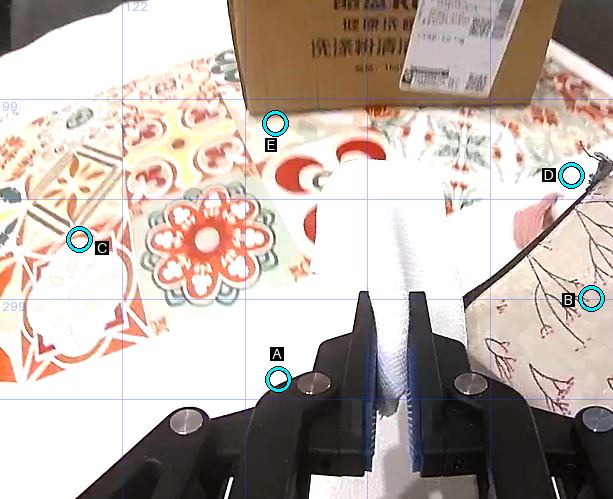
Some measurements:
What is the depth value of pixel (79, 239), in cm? around 24.0 cm
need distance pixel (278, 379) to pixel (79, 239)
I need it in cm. around 15.8 cm
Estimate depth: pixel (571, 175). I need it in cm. around 23.9 cm
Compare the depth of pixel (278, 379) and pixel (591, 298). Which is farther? pixel (278, 379)
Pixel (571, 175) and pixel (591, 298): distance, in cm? around 16.0 cm
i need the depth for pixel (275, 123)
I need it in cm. around 29.4 cm
